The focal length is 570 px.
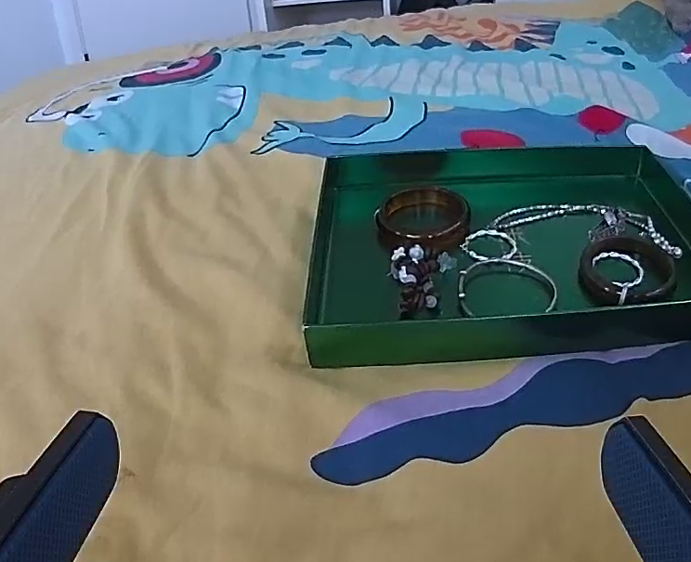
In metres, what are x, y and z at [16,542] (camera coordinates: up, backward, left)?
(-0.037, -0.065, 0.046)

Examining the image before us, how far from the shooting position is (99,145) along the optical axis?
665 millimetres

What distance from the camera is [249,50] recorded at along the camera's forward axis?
38.28 inches

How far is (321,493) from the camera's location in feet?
0.92

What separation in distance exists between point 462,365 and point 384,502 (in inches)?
3.90

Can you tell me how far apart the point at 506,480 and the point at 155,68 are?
1001 mm

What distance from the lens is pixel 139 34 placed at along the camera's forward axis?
222.2 cm

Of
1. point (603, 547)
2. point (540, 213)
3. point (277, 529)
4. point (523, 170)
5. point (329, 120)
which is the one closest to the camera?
point (603, 547)

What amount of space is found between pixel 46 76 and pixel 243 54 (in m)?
0.54

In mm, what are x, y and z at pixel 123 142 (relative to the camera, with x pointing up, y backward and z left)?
(167, -654, 275)

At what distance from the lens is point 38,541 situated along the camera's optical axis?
0.07 m

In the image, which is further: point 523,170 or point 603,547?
point 523,170

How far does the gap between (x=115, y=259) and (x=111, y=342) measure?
10.6 centimetres

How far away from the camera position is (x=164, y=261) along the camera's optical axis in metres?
0.45

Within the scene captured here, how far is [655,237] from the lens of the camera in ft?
1.29

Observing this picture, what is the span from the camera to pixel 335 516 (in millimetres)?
269

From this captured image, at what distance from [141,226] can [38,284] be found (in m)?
0.11

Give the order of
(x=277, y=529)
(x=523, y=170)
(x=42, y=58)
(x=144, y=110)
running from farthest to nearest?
1. (x=42, y=58)
2. (x=144, y=110)
3. (x=523, y=170)
4. (x=277, y=529)

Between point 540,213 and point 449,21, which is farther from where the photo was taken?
point 449,21

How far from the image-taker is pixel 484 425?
29.5 centimetres

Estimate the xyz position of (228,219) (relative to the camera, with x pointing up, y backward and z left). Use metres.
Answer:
(0.053, -0.491, 0.102)

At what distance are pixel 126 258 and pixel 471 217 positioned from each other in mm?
287
